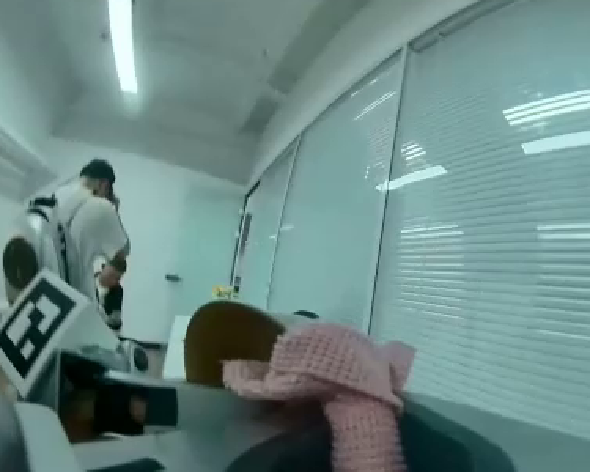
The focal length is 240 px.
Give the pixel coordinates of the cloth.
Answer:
(345, 411)

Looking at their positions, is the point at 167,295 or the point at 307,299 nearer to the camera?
the point at 307,299

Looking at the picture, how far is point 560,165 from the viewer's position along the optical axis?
10.83 inches

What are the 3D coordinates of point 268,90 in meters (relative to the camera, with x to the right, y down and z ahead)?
(-0.358, -1.564, 2.527)

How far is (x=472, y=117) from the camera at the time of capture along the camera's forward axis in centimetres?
51.0

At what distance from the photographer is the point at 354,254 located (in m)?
0.849

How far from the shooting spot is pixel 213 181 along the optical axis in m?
3.487

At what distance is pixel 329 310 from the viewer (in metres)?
0.919

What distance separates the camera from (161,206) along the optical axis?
3.217 metres

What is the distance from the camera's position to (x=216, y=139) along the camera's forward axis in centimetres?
358.2

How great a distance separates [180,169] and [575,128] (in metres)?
3.829

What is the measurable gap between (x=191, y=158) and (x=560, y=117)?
3.828m

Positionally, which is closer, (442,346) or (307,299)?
(442,346)

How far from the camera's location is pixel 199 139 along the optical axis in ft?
11.510

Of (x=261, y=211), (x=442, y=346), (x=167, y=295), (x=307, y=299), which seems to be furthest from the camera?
(x=167, y=295)

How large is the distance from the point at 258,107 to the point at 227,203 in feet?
4.430

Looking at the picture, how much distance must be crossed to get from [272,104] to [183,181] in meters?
1.543

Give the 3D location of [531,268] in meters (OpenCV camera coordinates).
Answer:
(0.435, 0.047, 0.298)
